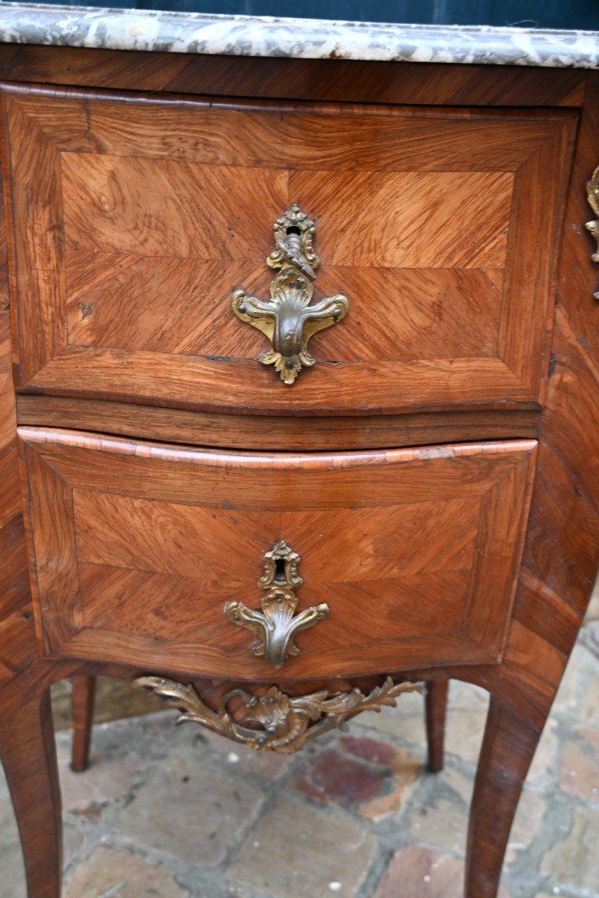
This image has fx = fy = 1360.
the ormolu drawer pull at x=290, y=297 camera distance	88.5 centimetres
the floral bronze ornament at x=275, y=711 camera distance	102.0 centimetres
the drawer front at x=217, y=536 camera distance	95.3 centimetres
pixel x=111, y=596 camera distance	98.0 centimetres
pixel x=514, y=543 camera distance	97.6 centimetres
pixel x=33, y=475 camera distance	94.9 centimetres
